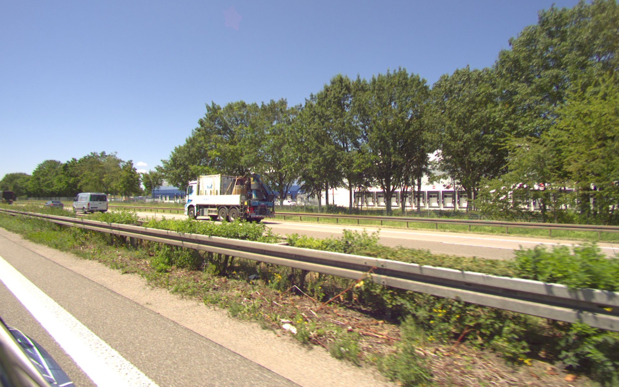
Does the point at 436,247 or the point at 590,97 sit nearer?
the point at 436,247

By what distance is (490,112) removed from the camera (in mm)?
29591

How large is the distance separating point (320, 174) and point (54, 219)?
38229 millimetres

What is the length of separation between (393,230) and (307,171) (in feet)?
99.3

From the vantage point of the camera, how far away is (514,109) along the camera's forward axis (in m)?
29.7

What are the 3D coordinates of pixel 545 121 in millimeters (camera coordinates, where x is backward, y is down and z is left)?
(-26514, -5506, -18605)

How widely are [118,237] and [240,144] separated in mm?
46247

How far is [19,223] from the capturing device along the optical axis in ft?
57.6

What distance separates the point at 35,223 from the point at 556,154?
32650mm

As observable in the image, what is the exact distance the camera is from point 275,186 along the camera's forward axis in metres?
22.5

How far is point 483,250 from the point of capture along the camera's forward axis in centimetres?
1103

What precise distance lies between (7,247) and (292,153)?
1547 inches

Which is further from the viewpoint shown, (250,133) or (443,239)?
(250,133)

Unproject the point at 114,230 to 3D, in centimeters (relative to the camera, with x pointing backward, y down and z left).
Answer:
(-907, 101, 543)

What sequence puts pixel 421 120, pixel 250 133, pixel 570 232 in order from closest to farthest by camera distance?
pixel 570 232, pixel 421 120, pixel 250 133

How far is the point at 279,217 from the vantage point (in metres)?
22.3

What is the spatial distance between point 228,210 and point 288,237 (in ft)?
38.9

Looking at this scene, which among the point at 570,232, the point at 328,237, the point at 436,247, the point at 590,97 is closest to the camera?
the point at 436,247

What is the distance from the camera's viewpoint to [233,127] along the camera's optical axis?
6242 cm

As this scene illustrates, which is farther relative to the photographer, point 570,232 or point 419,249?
point 570,232

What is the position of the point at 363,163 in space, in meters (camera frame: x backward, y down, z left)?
(-38.19, -3.32, -6.22)

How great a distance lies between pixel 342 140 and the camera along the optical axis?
1761 inches

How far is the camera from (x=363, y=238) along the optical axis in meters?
14.7
